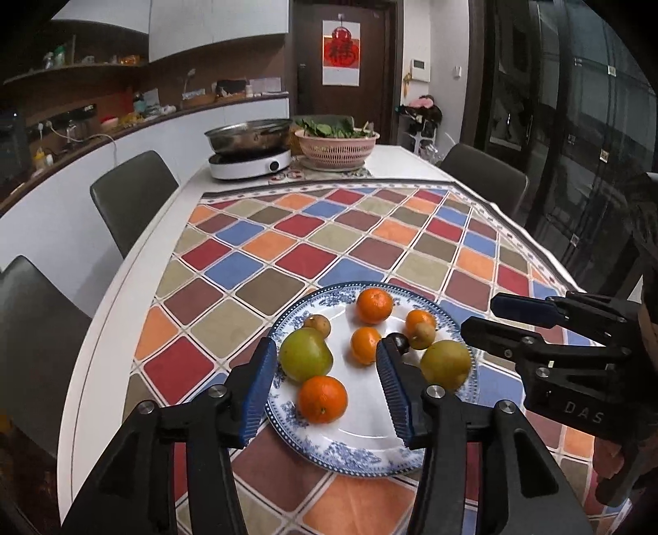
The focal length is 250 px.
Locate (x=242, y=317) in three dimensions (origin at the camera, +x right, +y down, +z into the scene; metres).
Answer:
(-0.098, 0.044, 0.283)

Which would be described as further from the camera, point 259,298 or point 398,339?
point 259,298

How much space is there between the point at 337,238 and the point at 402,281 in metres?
0.13

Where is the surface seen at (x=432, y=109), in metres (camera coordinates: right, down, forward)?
(0.858, -1.381, 1.580)

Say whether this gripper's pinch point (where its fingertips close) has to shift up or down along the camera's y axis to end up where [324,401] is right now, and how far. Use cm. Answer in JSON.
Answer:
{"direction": "down", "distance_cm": 5.7}

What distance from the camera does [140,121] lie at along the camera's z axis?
1123 mm

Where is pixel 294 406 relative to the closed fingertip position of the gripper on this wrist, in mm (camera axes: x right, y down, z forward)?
(-27, 74, 67)

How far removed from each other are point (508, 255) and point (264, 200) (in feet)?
1.69

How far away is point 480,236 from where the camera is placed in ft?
1.41

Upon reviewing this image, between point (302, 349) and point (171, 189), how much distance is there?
83.5 cm

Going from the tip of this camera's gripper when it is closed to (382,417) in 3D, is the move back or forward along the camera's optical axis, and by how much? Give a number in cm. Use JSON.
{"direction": "forward", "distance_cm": 6.4}

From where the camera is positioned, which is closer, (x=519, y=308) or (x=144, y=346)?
(x=519, y=308)

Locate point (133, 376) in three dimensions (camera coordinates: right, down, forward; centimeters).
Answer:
(-21.7, 10.8, 20.9)

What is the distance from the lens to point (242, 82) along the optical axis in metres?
1.40

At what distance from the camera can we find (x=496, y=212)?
53.2 centimetres

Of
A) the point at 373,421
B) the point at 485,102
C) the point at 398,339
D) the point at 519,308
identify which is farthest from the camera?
the point at 485,102

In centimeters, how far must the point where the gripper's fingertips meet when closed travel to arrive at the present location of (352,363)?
11.9

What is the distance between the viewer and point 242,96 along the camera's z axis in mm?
1405

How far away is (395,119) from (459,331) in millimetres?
2228

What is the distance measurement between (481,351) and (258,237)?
369mm

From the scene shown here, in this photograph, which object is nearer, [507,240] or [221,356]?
[221,356]

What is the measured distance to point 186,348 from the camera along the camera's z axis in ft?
0.81

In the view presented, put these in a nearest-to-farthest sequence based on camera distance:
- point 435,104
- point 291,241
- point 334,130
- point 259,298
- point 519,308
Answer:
point 519,308 < point 259,298 < point 291,241 < point 334,130 < point 435,104

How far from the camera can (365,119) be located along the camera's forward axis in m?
1.97

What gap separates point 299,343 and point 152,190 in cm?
77.5

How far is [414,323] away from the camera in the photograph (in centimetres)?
24.7

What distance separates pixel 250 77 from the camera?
1407mm
